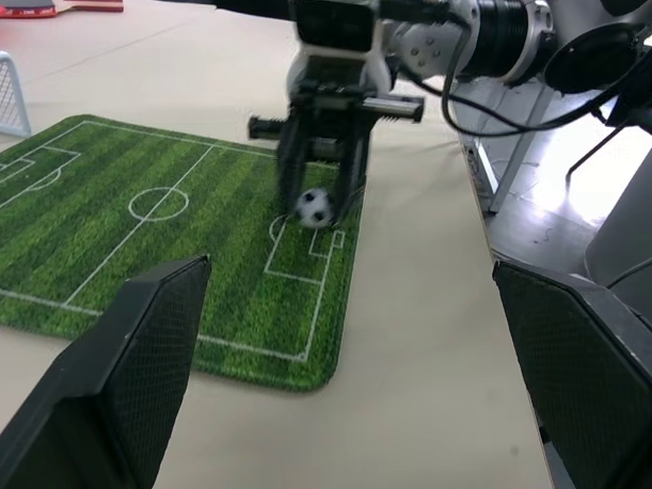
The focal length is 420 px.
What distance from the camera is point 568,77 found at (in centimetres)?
32.1

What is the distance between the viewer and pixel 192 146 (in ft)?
1.026

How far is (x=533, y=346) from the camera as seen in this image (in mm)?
84

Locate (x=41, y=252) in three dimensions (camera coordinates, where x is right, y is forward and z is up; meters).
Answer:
(-0.139, 0.202, -0.004)

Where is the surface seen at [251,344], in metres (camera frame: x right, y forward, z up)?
(-0.031, 0.176, -0.042)

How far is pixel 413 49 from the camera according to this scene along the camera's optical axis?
0.304 meters

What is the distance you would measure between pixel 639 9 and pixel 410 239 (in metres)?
0.226

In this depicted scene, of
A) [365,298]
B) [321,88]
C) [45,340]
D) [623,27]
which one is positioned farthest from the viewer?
[623,27]

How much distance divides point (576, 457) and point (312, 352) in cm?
11.6

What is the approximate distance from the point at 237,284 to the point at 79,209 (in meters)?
0.108

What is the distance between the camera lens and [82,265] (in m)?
0.198

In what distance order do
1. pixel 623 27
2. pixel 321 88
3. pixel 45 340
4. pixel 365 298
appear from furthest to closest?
pixel 623 27, pixel 321 88, pixel 365 298, pixel 45 340

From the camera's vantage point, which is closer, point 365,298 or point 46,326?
point 46,326

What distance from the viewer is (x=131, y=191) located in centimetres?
25.4

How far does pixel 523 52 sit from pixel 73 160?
1.080 ft

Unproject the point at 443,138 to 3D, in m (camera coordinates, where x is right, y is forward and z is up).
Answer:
(0.110, 0.397, 0.100)

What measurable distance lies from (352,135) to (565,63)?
19.0cm

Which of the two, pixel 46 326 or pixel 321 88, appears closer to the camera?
pixel 46 326

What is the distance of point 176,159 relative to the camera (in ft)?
0.959

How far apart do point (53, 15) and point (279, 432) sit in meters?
0.689

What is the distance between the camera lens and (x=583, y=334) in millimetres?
69

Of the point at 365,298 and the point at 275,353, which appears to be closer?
the point at 275,353

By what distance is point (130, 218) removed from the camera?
0.233m
